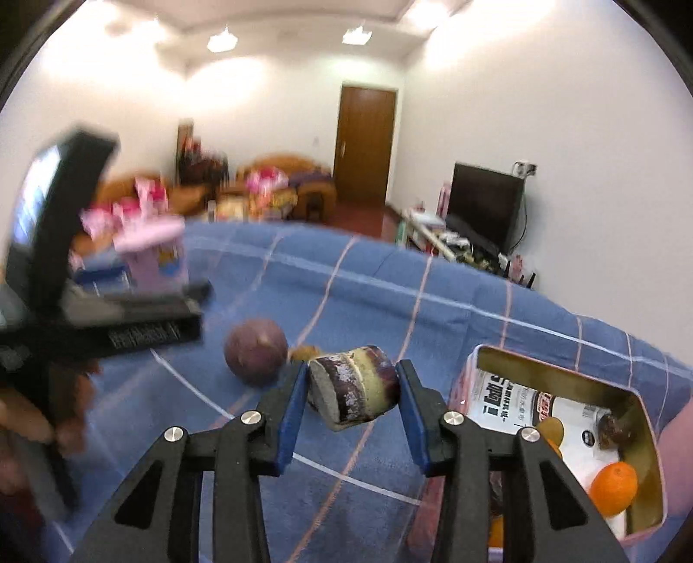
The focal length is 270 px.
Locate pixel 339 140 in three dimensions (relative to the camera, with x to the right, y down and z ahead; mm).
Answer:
(-150, -2437, 3592)

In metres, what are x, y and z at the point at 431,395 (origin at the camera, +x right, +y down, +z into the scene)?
(0.030, 0.035, 0.089)

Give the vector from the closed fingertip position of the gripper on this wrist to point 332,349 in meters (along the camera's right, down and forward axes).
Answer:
(-0.016, 0.009, 0.104)

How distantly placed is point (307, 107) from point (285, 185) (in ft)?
4.878

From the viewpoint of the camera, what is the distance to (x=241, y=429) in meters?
0.068

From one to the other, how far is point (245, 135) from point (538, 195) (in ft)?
13.058

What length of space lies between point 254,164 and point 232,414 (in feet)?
12.822

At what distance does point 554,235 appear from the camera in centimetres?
102.6

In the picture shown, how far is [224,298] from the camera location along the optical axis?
28.4 centimetres

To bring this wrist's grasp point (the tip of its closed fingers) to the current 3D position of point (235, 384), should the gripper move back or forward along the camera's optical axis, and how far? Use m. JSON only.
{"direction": "forward", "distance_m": 0.059}

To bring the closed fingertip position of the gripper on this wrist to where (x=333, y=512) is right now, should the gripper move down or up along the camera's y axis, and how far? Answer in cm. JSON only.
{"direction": "down", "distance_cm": 8.4}

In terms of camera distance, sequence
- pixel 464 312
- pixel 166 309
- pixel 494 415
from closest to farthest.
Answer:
pixel 166 309 → pixel 494 415 → pixel 464 312

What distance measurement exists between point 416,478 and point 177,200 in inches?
133.50

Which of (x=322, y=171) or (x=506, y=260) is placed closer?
(x=506, y=260)

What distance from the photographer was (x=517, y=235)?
4.256ft

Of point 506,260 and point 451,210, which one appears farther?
point 451,210

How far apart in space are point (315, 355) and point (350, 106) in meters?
4.330

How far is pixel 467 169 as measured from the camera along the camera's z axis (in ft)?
5.132

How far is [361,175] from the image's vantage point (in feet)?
12.827

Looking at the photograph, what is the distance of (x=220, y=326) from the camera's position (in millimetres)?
243

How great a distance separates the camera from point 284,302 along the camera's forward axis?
276 mm

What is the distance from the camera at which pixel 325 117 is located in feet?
11.087

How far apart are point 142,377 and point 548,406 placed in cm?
35.5

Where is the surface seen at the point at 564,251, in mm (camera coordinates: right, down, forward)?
(1039, -228, 961)

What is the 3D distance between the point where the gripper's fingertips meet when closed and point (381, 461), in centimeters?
7.3

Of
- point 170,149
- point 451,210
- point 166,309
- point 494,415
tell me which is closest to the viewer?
point 166,309

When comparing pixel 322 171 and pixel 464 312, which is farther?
pixel 322 171
